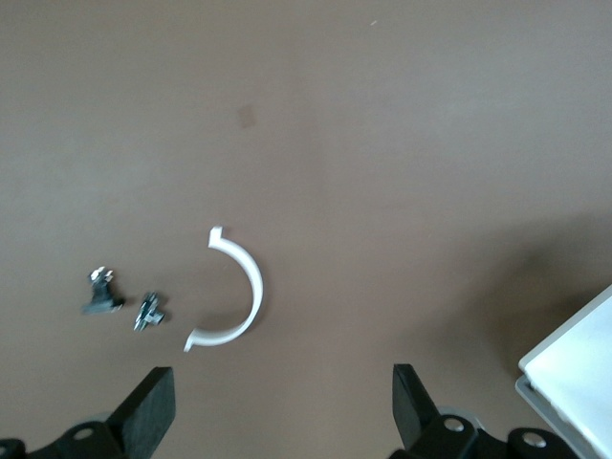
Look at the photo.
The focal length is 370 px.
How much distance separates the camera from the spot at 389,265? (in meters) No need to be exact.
0.55

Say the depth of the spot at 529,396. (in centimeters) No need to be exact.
52

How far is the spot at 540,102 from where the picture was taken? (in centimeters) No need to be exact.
50

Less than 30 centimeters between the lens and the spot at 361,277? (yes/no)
No

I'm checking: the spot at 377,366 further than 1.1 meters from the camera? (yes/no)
No

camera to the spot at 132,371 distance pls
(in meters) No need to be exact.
0.60

